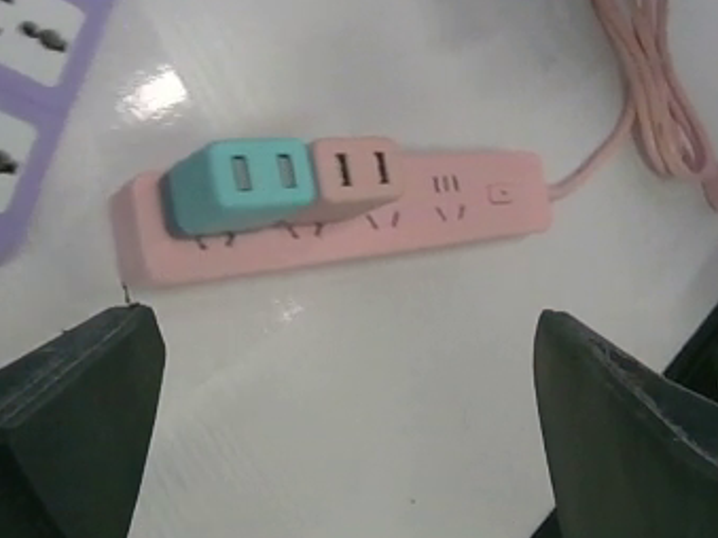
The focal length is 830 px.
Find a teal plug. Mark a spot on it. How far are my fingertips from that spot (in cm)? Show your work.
Where the fingertips would meet: at (343, 320), depth ≈ 15.0 cm
Teal plug: at (240, 185), depth ≈ 28.1 cm
Forward = object depth - fingertip depth = 28.1 - 15.0 = 13.1 cm
Right of the fingertips ≈ -3.9 cm
Down from the fingertips ≈ -3.1 cm
Distance = √(forward² + right² + down²) = √(13.1² + (-3.9)² + (-3.1)²) = 14.0 cm
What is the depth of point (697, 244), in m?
0.568
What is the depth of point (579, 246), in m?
0.492
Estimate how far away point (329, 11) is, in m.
0.409
